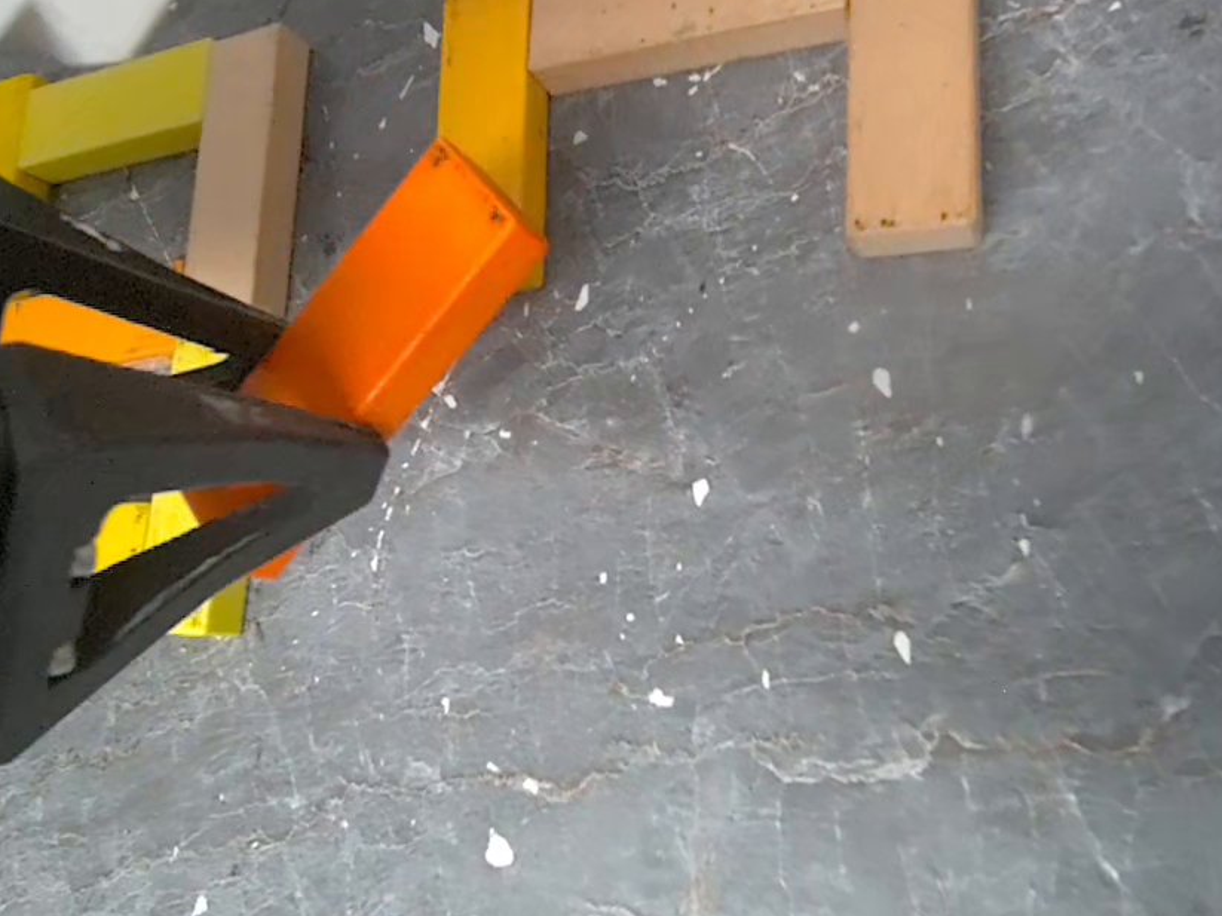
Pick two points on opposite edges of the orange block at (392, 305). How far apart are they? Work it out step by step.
Real span ≈ 3.2 cm
Edge pixels: (338, 261), (457, 358)
Span in pixels = √((457 - 338)² + (358 - 261)²) = 154 px
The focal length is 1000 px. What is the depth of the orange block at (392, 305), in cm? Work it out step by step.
Distance from the camera = focal length · real span / span in pixels = 1000 · 3.2 / 154 = 20.8 cm
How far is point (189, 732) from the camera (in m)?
0.30
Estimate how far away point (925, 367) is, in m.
0.23
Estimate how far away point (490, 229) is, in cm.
19.3
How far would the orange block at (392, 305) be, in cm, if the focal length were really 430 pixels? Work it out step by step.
Distance from the camera = focal length · real span / span in pixels = 430 · 3.2 / 154 = 8.9 cm
